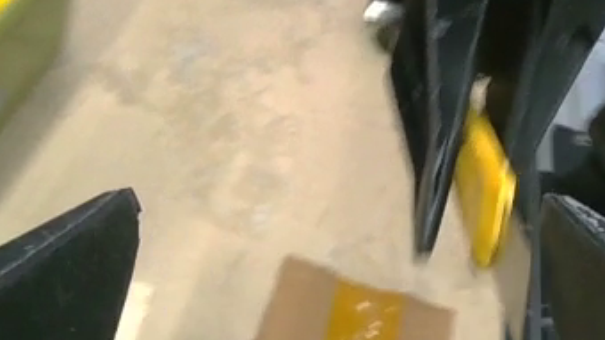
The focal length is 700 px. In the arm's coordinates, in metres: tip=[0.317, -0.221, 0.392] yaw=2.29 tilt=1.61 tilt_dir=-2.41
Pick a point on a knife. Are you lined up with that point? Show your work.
Knife: pixel (484, 187)
Spot straight below the gripper: below the picture
Error right in the picture ≈ 0.047 m
Error up in the picture ≈ 0.031 m
Picture right, in the arm's axes = (cos(yaw), sin(yaw)) = (cos(2.29), sin(2.29)) = (-0.659, 0.752)
Picture up, in the arm's axes = (-sin(yaw), cos(yaw)) = (-0.752, -0.659)
Move = error right × picture right + error up × picture up = 0.047 × (-0.659, 0.752) + 0.031 × (-0.752, -0.659) = (-0.054, 0.015) m
Target = tip + move = (0.317, -0.221) + (-0.054, 0.015) = (0.263, -0.206) m
Distance to move = √((-0.054)² + 0.015²) = 0.056 m
Lined up (within 0.02 m)? 0.056 ≥ 0.02, so no
